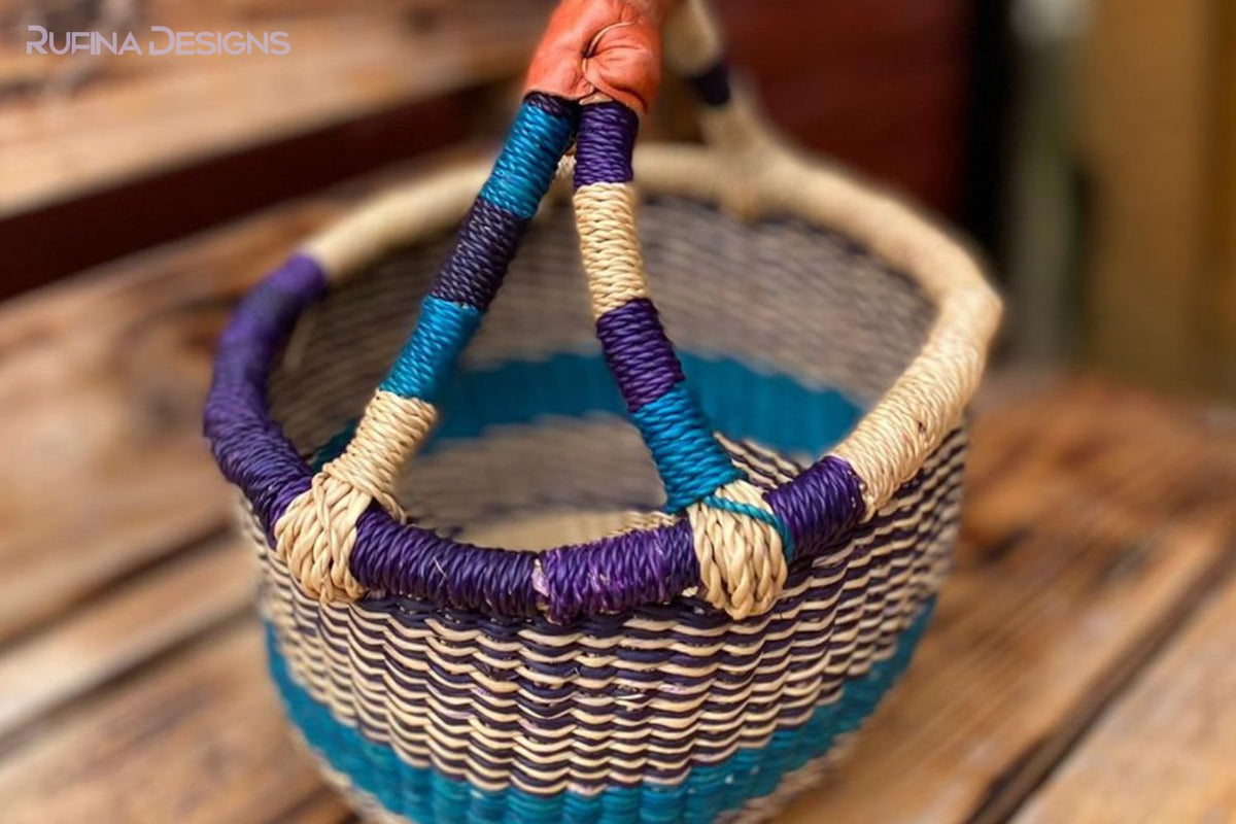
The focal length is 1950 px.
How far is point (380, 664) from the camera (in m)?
0.69
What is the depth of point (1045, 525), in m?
0.98
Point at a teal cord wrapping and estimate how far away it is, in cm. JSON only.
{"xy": [684, 448], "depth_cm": 65.7}
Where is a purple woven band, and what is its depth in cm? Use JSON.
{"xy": [446, 557], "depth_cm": 64.9}
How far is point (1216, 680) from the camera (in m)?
0.86
